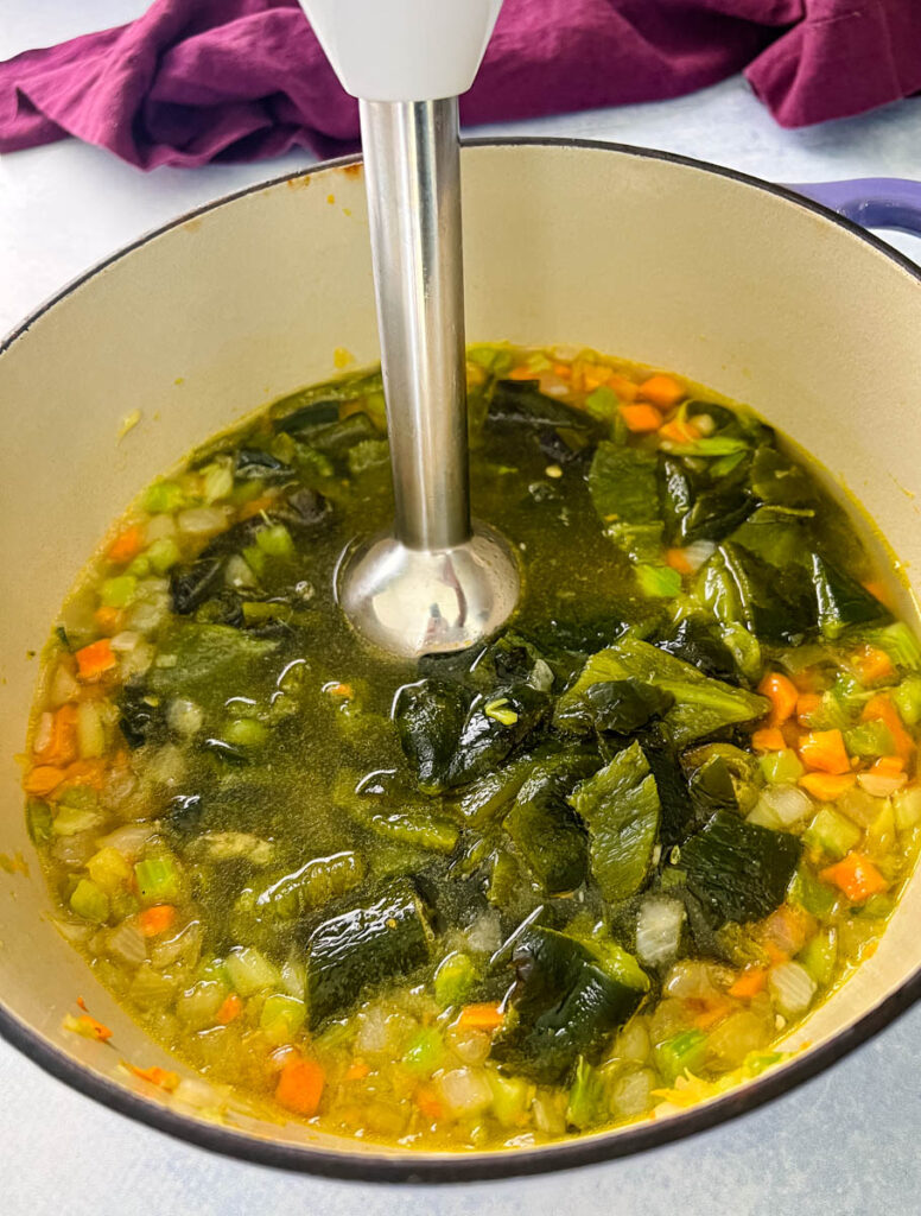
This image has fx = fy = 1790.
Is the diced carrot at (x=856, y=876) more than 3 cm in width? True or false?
False
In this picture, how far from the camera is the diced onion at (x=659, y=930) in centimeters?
45.5 cm
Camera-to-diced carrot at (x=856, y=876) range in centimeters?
46.9 cm
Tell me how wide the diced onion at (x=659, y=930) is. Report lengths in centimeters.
1.1 cm
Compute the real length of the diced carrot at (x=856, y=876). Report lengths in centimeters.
1.8 cm
